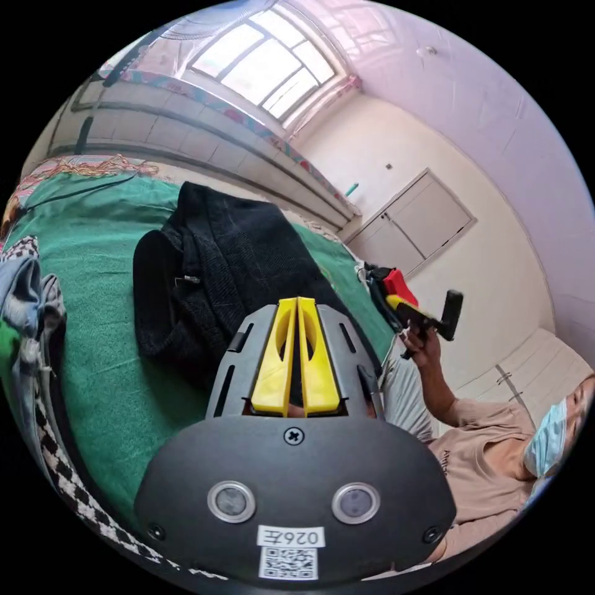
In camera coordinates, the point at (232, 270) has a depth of 279 mm.
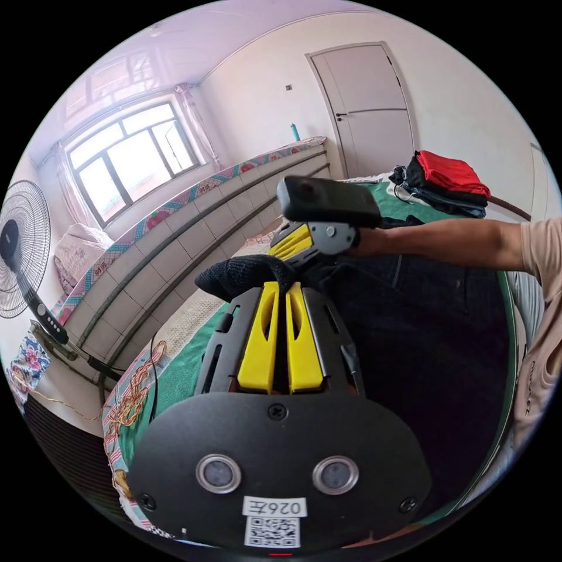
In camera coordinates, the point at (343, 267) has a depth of 409 mm.
